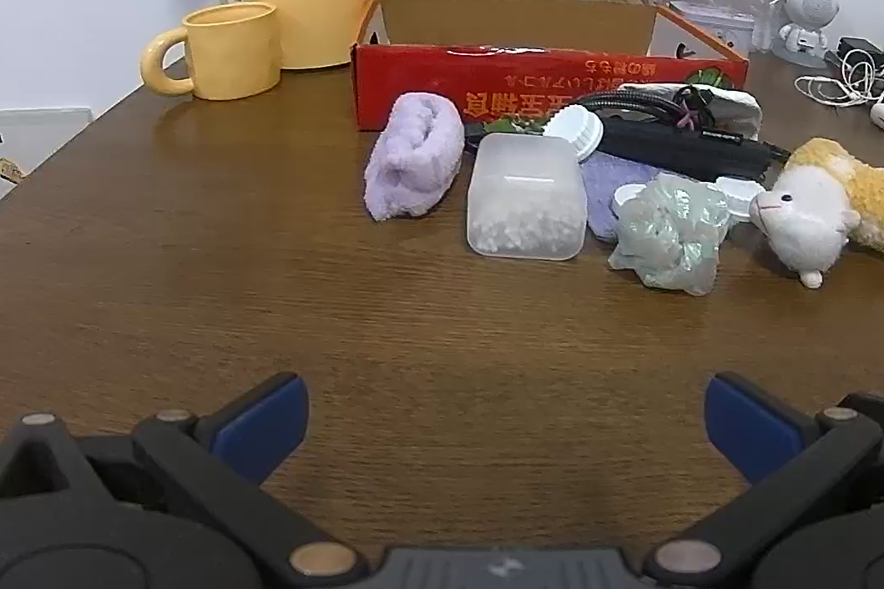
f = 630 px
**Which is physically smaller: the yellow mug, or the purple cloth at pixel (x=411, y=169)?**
the purple cloth

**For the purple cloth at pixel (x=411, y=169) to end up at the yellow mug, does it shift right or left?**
left

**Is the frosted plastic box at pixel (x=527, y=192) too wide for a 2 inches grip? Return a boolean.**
true

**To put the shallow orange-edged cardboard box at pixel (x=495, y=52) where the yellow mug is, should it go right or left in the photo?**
left

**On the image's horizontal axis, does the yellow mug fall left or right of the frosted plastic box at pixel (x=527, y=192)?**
left

